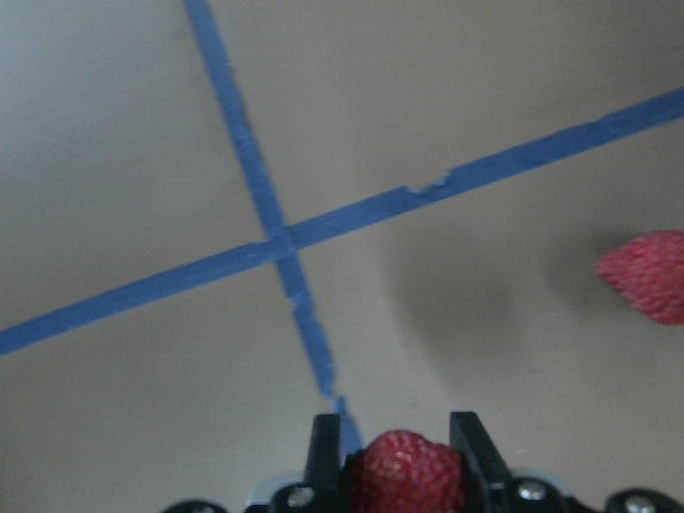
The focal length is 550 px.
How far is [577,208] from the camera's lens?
0.199 m

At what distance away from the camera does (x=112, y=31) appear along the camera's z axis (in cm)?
21.9

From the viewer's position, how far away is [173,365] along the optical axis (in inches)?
8.89

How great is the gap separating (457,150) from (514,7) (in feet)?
0.179

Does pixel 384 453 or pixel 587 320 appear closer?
pixel 384 453

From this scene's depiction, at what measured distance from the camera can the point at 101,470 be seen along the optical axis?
0.768 ft

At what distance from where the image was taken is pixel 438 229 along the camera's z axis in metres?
0.206

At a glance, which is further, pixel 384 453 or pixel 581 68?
pixel 581 68

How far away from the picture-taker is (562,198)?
0.199 metres

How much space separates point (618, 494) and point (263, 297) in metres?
0.143

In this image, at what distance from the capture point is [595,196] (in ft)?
0.648

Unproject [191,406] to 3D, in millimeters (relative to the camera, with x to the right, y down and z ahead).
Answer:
(-61, 61, 226)

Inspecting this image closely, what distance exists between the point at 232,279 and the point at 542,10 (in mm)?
153

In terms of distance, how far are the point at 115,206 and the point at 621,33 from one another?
0.202m

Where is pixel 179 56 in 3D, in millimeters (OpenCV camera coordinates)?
(-63, -78, 216)

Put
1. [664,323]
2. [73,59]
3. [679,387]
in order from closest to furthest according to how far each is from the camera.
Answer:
[664,323] → [679,387] → [73,59]

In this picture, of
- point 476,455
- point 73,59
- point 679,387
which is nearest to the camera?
point 476,455

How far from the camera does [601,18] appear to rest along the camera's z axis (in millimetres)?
193

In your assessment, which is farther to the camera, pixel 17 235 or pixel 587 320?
pixel 17 235

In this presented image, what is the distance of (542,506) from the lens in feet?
0.353

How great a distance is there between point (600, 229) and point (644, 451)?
0.084 m

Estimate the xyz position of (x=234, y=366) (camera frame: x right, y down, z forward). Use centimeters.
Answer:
(-4.3, 4.4, 22.2)

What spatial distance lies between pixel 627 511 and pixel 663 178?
0.134 m
